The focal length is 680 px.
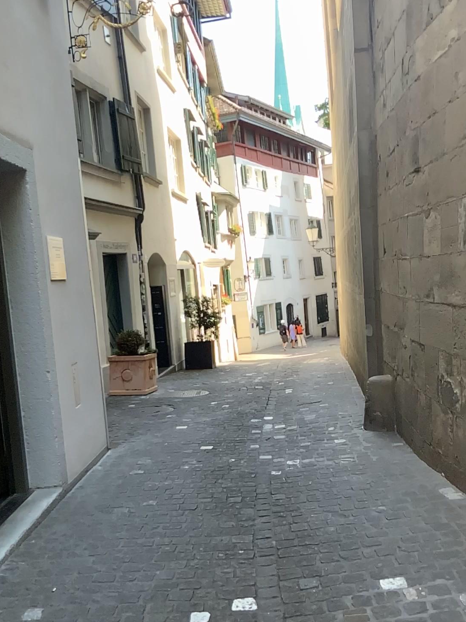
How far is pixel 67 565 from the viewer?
330cm

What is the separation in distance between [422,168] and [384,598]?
8.97 feet

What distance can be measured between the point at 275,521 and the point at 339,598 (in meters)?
1.01

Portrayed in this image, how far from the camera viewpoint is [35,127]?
4.52 meters

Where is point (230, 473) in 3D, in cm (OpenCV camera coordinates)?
(-2, 113, 475)

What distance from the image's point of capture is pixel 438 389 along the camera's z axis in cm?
425

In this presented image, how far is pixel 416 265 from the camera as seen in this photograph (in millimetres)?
4638

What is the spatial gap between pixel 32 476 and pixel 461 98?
3.45 meters

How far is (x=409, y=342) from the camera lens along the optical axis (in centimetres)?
490

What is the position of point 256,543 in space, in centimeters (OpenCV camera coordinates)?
(12, 118, 345)

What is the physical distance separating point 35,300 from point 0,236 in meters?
0.46

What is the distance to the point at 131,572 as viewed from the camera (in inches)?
125

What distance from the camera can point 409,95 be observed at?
4626 mm

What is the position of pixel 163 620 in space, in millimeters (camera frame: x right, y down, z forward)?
(-276, 1228, 2702)

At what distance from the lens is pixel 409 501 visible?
3.83 metres

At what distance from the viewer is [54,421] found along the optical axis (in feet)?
14.9
